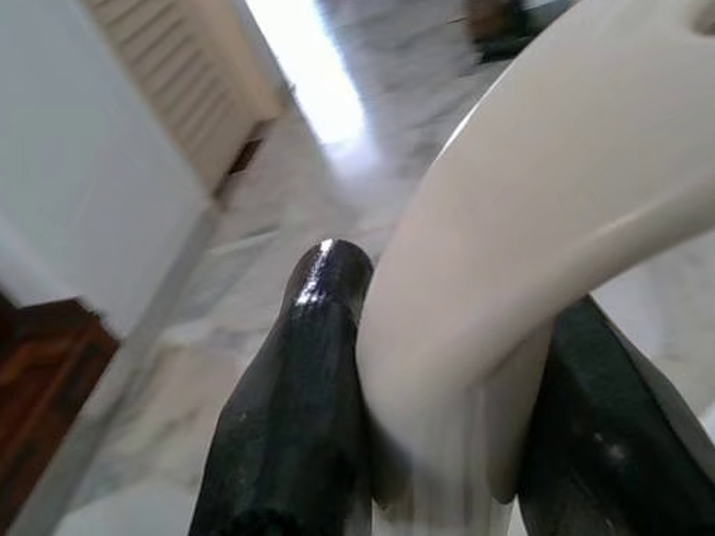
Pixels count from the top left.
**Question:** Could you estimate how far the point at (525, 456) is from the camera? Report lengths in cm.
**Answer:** Its depth is about 7.1 centimetres.

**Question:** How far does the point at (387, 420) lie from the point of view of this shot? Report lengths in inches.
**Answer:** It's about 2.4 inches away.

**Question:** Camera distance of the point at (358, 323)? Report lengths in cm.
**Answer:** It's 7.0 centimetres away.

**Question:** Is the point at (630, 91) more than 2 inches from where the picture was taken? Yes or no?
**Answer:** yes

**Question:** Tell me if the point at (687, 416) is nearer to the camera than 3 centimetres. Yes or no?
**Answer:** no

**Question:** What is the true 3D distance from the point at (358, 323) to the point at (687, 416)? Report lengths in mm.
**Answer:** The distance is about 39 millimetres.

